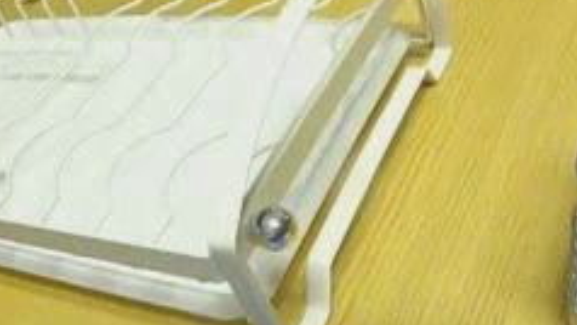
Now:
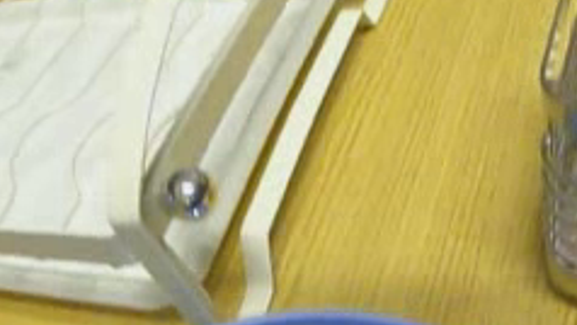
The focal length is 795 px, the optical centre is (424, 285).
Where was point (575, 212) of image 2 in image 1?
out of view
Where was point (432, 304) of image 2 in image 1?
out of view
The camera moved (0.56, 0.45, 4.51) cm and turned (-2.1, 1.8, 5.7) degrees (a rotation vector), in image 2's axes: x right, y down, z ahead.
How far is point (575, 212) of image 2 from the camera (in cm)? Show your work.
Match in image 1: out of view, so can't triangulate
Estimated depth ≈ 22.5 cm
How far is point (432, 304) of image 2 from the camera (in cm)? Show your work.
Match in image 1: out of view, so can't triangulate
Estimated depth ≈ 27.6 cm
